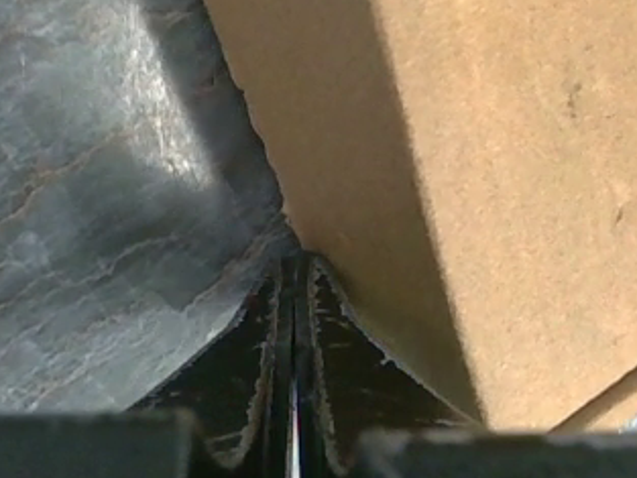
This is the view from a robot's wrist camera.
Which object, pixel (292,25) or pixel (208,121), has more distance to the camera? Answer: Pixel (208,121).
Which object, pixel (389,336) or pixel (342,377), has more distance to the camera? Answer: Pixel (389,336).
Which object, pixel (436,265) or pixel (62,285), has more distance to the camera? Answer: Pixel (62,285).
